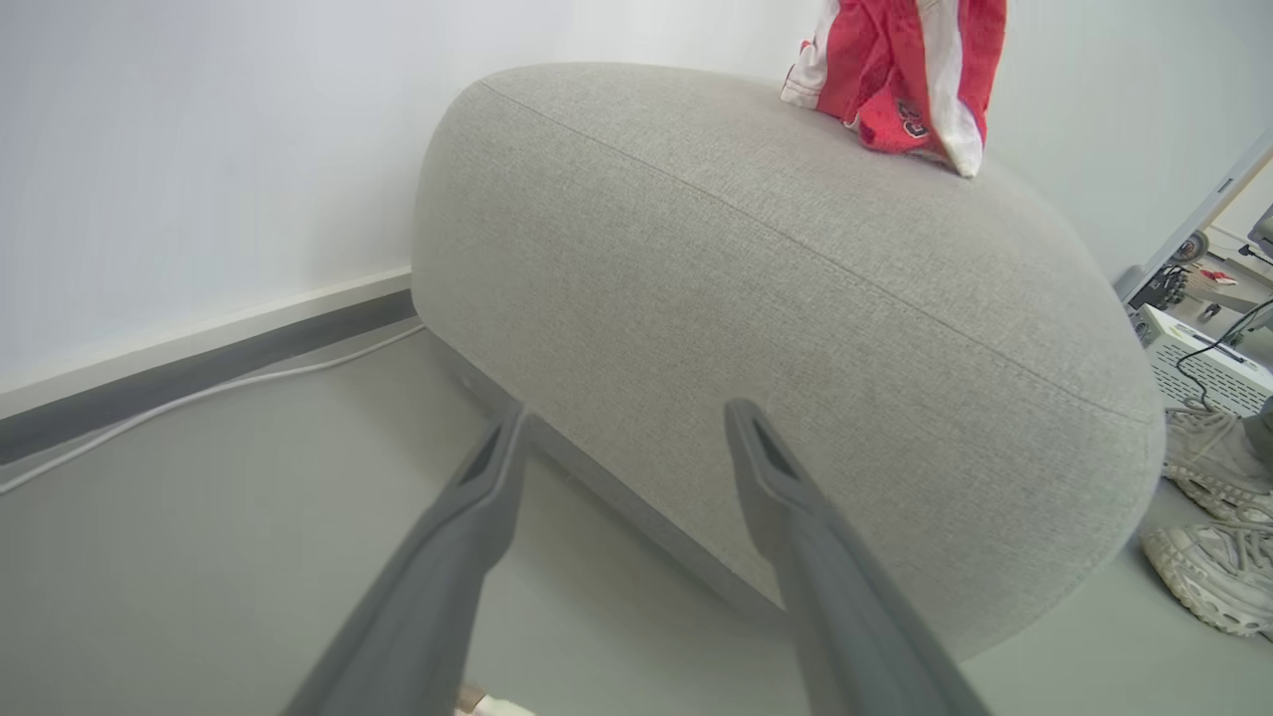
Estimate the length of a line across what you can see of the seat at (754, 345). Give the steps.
Real size: about 52.3 cm
Edge pixels: (415, 220), (1153, 492)
Size in the image = sqrt((1153 - 415)^2 + (492 - 220)^2) = 787 px
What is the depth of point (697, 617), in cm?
45.6
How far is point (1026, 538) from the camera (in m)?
0.242
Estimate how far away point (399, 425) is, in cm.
51.9
